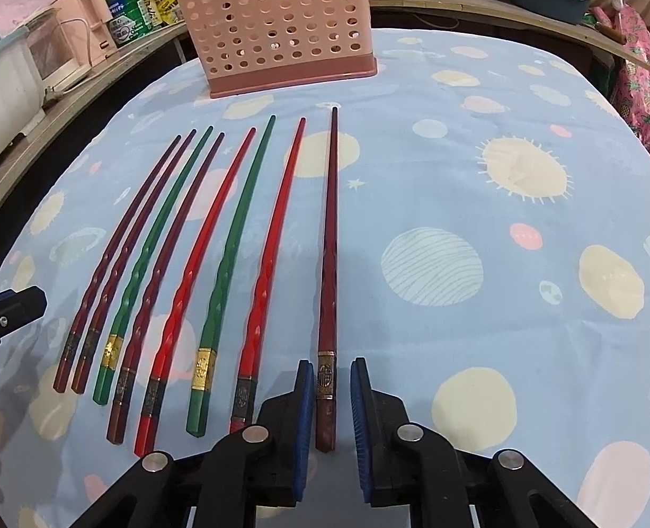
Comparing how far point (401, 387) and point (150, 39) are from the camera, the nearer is point (401, 387).
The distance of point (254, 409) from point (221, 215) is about 12.1cm.
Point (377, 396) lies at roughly 9.3cm from the camera.
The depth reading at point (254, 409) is 12.5cm.
